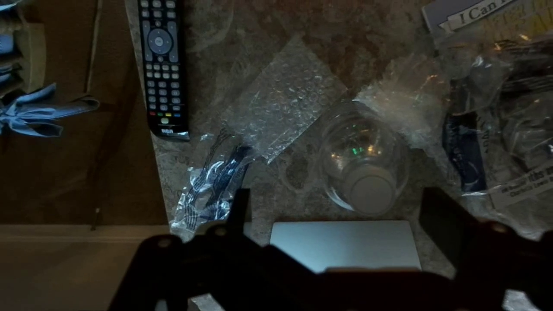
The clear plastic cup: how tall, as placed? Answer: 19.8 centimeters.
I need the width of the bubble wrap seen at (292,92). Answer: 8.1 centimeters.
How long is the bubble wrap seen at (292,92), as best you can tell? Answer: 12.2 centimeters.
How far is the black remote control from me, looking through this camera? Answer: 34.7 centimeters.
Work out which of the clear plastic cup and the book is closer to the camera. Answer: The clear plastic cup.
